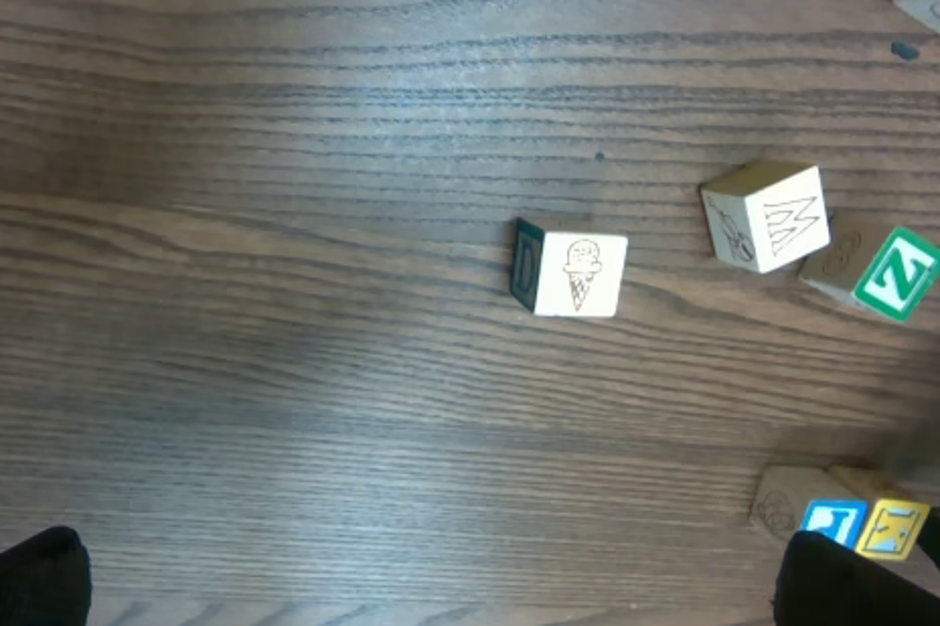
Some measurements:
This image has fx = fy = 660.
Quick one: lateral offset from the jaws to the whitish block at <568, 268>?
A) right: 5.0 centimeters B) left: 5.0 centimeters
A) right: 5.0 centimeters
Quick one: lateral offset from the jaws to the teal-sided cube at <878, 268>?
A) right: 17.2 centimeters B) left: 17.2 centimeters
A) right: 17.2 centimeters
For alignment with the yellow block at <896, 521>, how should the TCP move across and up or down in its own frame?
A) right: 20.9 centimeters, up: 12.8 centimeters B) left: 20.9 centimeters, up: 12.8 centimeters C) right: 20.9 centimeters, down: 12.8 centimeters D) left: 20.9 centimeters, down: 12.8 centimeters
C) right: 20.9 centimeters, down: 12.8 centimeters
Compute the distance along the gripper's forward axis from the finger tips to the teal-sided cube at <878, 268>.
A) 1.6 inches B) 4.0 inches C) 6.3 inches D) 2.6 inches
C) 6.3 inches
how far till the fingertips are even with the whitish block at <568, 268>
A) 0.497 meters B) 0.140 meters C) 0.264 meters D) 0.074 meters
B) 0.140 meters
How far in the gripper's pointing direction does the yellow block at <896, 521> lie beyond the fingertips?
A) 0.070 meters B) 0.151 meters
B) 0.151 meters
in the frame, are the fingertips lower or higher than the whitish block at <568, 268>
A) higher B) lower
B) lower
